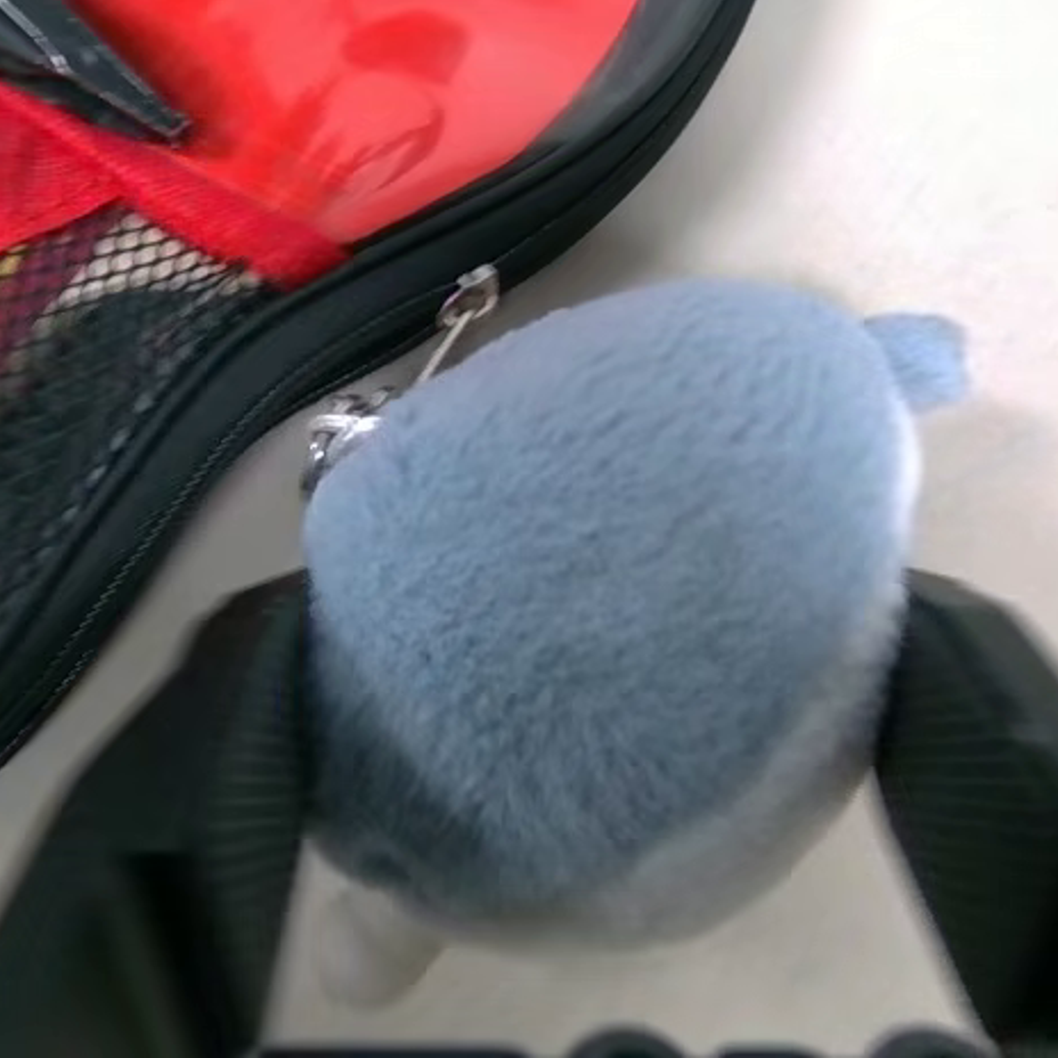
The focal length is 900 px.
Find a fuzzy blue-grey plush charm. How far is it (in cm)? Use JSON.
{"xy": [614, 628], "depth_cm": 7.5}
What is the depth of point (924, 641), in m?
0.079
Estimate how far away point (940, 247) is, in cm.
15.6
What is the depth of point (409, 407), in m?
0.089
